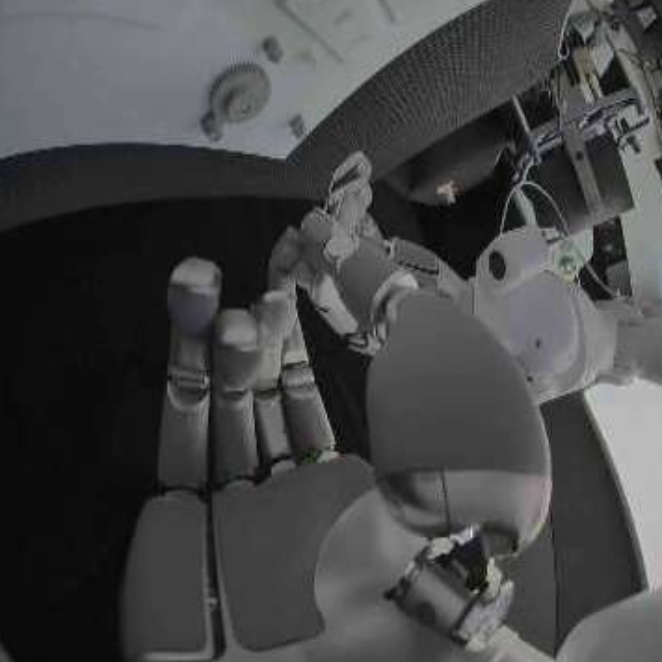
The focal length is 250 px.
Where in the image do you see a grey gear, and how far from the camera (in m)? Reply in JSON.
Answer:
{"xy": [238, 92], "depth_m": 0.181}

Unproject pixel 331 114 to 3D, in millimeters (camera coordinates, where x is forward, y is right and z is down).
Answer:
(309, 0, -252)

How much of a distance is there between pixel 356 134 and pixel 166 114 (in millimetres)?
328

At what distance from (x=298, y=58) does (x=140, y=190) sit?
0.744 ft

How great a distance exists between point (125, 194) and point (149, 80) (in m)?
0.146

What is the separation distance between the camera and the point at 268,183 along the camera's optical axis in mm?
421

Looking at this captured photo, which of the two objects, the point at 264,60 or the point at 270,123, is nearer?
the point at 264,60

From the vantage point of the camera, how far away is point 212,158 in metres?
0.275

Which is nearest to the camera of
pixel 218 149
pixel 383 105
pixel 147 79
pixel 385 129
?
pixel 147 79

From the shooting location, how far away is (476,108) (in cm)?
43.9

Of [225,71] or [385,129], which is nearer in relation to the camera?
[225,71]

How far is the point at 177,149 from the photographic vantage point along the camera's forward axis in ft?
0.728

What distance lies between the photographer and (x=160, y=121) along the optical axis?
0.172 meters

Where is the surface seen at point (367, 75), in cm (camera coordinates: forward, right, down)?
(24.9, 4.5, -26.0)

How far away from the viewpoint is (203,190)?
32.6 centimetres

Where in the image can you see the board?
(123, 36)

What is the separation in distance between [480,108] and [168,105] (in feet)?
2.102

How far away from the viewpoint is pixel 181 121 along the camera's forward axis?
0.188 m

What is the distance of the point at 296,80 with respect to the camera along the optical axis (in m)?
0.217
